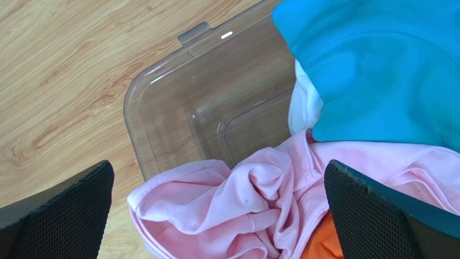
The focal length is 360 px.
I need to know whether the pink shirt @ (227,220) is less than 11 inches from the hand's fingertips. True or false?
True
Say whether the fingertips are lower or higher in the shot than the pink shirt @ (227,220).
Higher
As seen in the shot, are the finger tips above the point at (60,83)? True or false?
False
